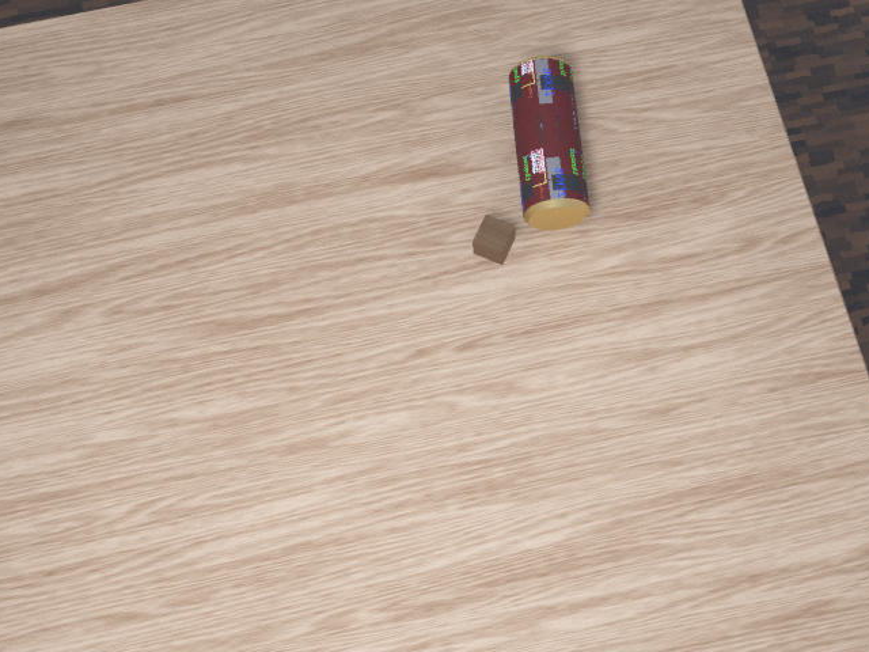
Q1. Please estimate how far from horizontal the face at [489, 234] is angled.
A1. 0 degrees

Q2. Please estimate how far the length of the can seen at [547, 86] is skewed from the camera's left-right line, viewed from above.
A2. 86 degrees

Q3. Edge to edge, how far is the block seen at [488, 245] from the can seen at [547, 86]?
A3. 0.010 m

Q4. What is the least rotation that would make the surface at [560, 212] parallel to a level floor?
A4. 89 degrees

